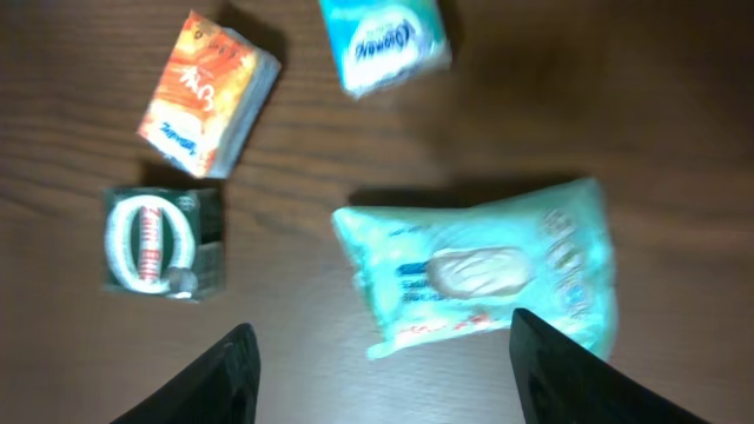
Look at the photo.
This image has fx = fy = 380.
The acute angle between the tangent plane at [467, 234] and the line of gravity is 67°.
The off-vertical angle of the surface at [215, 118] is 84°.
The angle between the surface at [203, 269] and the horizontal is 85°.
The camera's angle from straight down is 13°.
